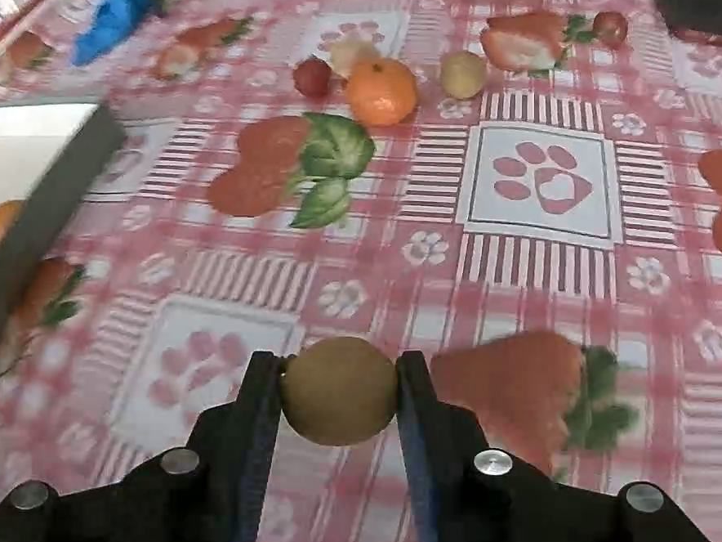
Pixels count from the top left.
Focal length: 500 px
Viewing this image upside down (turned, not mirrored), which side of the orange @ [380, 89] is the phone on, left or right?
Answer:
left
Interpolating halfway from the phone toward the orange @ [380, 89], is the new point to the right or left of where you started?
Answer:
left
